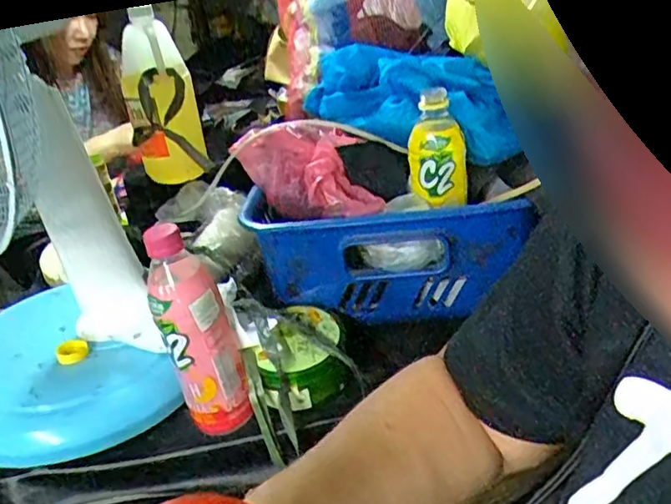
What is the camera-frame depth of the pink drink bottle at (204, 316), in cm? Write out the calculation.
Edges: (155, 224), (235, 431)
Actual size across the view: about 20.2 cm
Size in pixels = sqrt((235 - 155)^2 + (431 - 224)^2) = 222 px
Focal length: about 590 px
Distance from the camera = focal length * actual size / size in pixels = 590 * 20.2 / 222 = 53.7 cm
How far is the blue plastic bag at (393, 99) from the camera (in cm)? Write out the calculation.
Edges: (304, 99), (521, 152)
Actual size across the view: about 26.7 cm
Size in pixels = sqrt((521 - 304)^2 + (152 - 99)^2) = 223 px
Distance from the camera = focal length * actual size / size in pixels = 590 * 26.7 / 223 = 70.6 cm
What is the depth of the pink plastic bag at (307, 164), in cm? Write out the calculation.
Edges: (231, 149), (384, 205)
Actual size across the view: about 18.4 cm
Size in pixels = sqrt((384 - 231)^2 + (205 - 149)^2) = 163 px
Distance from the camera = focal length * actual size / size in pixels = 590 * 18.4 / 163 = 66.6 cm
